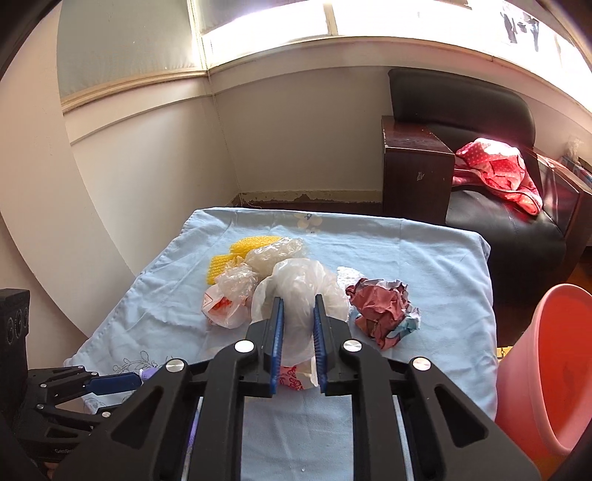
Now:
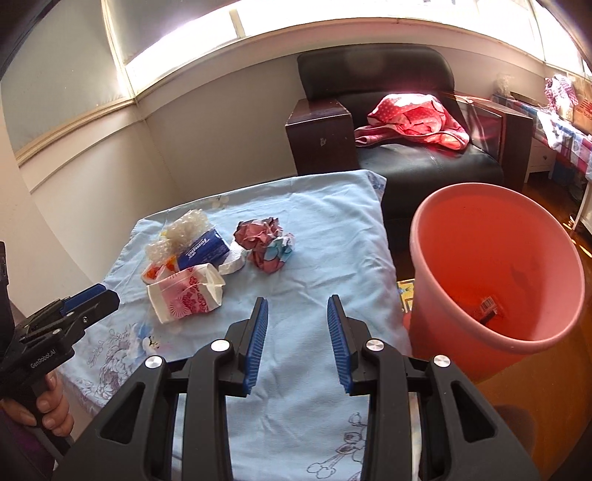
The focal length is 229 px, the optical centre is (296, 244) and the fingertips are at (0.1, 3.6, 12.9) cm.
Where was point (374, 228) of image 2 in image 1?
[491, 317]
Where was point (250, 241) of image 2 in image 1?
[376, 312]
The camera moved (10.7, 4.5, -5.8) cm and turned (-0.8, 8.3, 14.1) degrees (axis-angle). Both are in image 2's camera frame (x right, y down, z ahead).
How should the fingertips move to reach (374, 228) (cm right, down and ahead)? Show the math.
In image 1: (491, 317)
Lens distortion: too large to triangulate
Depth ≈ 26.1 cm
Right of the camera ≈ 9.2 cm
Down from the camera ≈ -1.8 cm
Offset = (right, down, depth) − fingertips = (9.2, -1.8, 26.1) − (0.1, 3.6, 12.9) = (9.1, -5.4, 13.2) cm
If I closed now, would that point be between the fingertips? no
